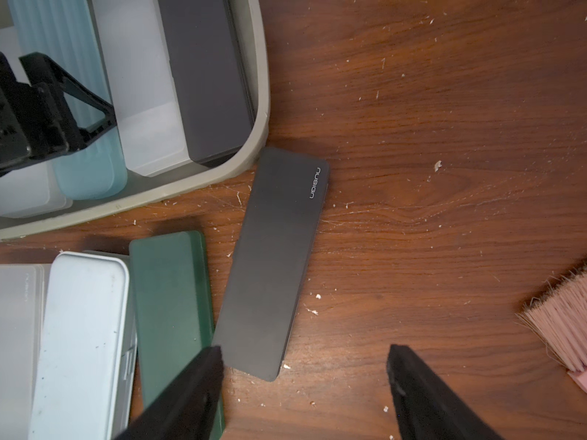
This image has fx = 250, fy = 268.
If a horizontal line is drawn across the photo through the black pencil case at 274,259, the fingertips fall below it.
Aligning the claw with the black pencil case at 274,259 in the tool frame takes 0.7 inches left and 1.8 inches down.
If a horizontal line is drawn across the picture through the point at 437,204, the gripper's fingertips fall below it.
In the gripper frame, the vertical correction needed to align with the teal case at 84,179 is 0.3 inches up.
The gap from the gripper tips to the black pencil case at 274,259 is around 5.4 inches.
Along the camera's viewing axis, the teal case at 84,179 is 10.5 inches out.
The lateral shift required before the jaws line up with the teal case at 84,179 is 8.9 inches left.
